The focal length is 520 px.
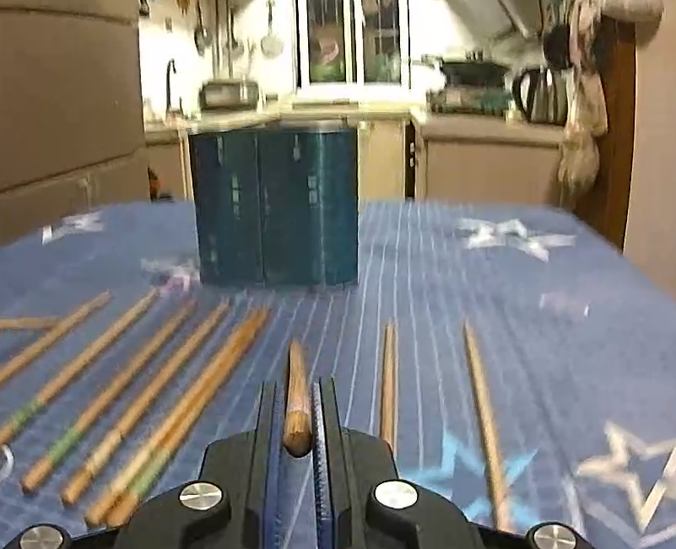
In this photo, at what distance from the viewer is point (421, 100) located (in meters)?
3.201

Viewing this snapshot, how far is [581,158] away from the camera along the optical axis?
4.325 ft

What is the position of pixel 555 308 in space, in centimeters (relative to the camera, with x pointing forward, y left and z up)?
(39.7, -17.7, -2.8)

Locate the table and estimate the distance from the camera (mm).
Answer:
(465, 273), 481 mm

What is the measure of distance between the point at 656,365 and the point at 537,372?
0.297ft

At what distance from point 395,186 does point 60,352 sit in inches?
110.06

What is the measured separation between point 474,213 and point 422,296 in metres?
0.321

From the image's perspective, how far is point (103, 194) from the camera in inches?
43.27

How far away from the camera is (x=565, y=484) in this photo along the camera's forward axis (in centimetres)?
20.9

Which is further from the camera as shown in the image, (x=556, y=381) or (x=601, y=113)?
(x=601, y=113)

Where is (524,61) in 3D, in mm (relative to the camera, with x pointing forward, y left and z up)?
(2210, -899, 990)

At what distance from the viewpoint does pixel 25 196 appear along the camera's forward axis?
2.808ft

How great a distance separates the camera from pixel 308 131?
15.63 inches

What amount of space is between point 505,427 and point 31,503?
235 millimetres

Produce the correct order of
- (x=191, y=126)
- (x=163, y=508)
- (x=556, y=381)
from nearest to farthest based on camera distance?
(x=163, y=508) → (x=556, y=381) → (x=191, y=126)

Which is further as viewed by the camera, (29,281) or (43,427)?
(29,281)

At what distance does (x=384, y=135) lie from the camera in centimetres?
292.0

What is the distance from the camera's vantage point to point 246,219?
0.432 meters
